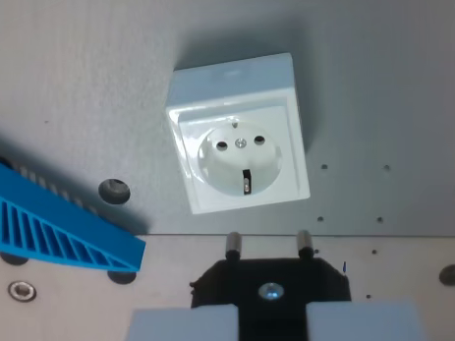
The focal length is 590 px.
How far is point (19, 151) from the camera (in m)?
0.338
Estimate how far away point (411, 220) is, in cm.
36.1
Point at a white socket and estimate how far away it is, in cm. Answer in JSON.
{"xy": [232, 113], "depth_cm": 27.1}
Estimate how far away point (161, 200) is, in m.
0.354
